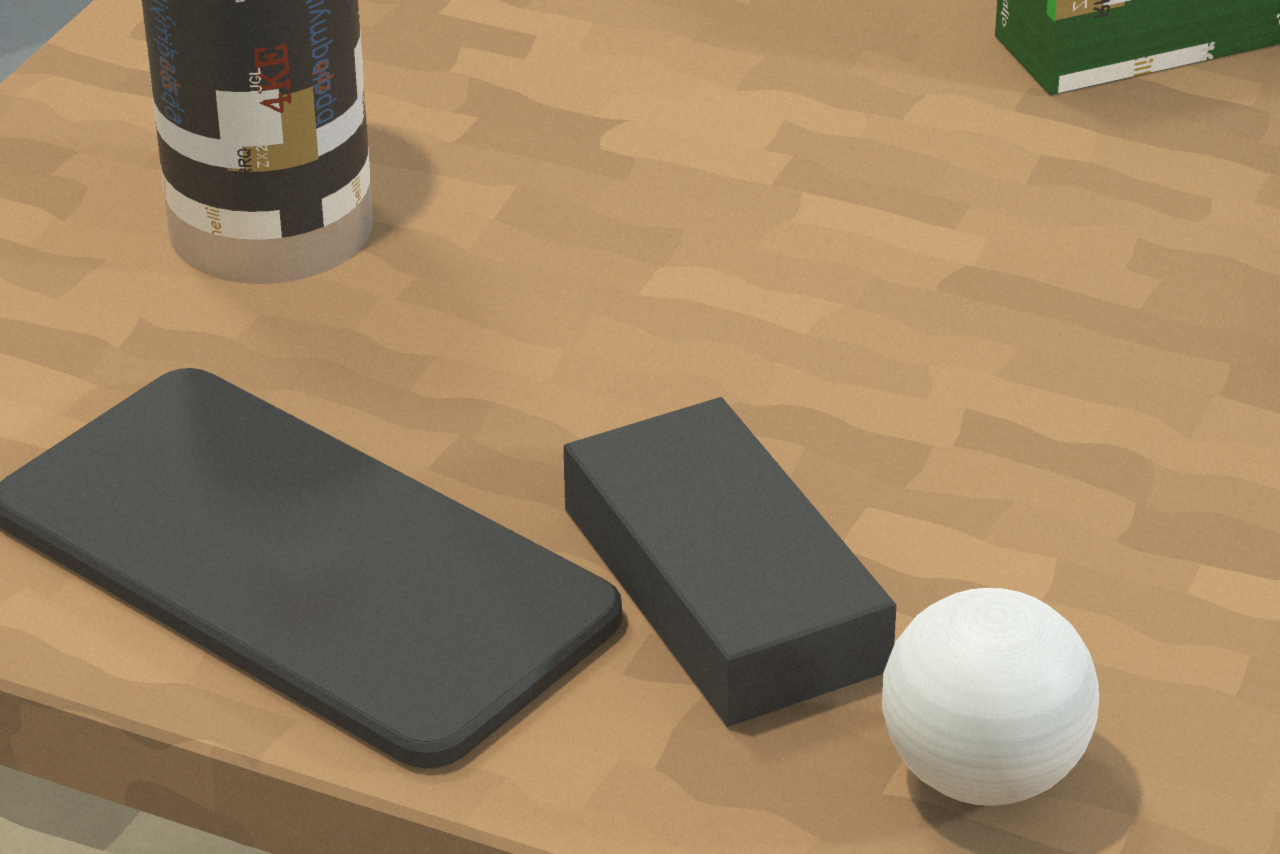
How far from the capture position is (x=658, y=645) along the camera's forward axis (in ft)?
2.64

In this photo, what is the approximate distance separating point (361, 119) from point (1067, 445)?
216 mm

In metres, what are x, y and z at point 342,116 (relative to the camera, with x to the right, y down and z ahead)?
(-0.081, -0.085, 0.907)

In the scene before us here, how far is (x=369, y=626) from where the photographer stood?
2.619 feet

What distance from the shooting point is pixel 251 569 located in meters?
0.81

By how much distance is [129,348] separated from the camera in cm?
90.2

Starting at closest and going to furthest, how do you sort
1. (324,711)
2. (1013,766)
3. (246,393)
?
(1013,766) < (324,711) < (246,393)

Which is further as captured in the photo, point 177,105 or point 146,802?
point 177,105

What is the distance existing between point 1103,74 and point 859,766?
1.016 ft

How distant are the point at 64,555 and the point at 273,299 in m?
0.12

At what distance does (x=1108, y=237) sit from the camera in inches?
37.02

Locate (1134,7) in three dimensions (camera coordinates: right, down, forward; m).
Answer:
(0.148, -0.125, 0.991)

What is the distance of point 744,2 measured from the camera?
1.04 m

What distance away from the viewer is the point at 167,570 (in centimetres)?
81.5

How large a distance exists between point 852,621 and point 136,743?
0.17 m

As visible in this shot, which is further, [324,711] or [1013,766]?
[324,711]

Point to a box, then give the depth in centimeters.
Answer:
(728, 560), 79.5 centimeters

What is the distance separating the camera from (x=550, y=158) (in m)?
0.97
